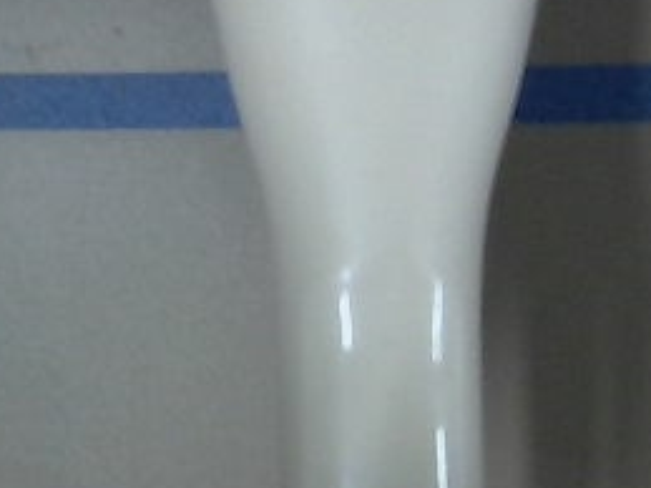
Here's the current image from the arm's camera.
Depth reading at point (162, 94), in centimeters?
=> 20.1
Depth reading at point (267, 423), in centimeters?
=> 22.1
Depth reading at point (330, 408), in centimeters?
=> 12.4
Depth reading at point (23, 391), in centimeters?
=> 22.0
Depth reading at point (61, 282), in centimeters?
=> 21.3
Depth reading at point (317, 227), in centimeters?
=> 12.2
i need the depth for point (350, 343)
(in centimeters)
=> 12.2
